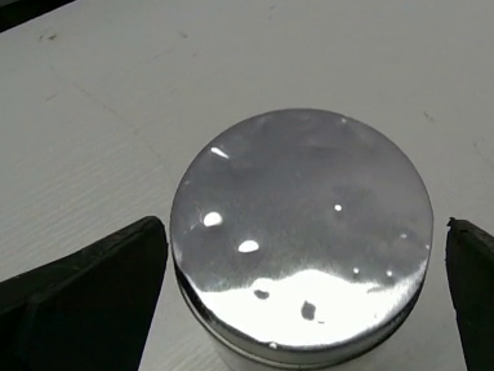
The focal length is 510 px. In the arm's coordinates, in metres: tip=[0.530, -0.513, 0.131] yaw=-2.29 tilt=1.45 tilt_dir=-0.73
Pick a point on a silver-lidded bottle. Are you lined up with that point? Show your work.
Silver-lidded bottle: at (301, 212)
Spot straight below the gripper: (303, 230)
Gap right in the picture ≈ -0.002 m
Gap up in the picture ≈ -0.016 m (as if seen from straight overhead; perspective puts the point's pixel above the landing spot)
Picture right, in the arm's axes = (cos(yaw), sin(yaw)) = (cos(-2.29), sin(-2.29)) = (-0.659, -0.752)
Picture up, in the arm's axes = (-sin(yaw), cos(yaw)) = (0.752, -0.659)
Move = gap right × picture right + gap up × picture up = -0.002 × (-0.659, -0.752) + (-0.016) × (0.752, -0.659) = (-0.011, 0.012) m
Target = tip + move = (0.530, -0.513) + (-0.011, 0.012) = (0.519, -0.501) m
Distance to move = √((-0.011)² + 0.012²) = 0.016 m
Lined up (within 0.02 m)? 0.016 < 0.02, so yes
